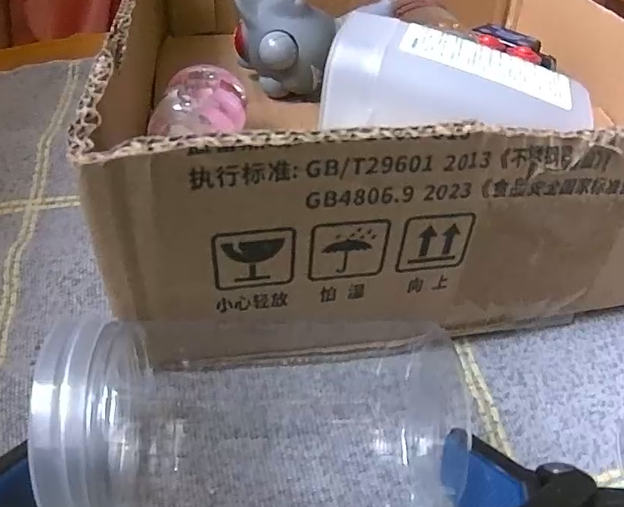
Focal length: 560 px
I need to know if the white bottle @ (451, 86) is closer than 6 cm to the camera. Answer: No
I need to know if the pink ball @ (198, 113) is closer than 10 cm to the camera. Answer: No
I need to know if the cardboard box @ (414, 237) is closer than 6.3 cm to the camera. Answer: No
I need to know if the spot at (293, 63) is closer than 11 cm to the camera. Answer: No
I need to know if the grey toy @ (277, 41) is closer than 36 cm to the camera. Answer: Yes
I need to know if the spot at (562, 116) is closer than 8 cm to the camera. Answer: No
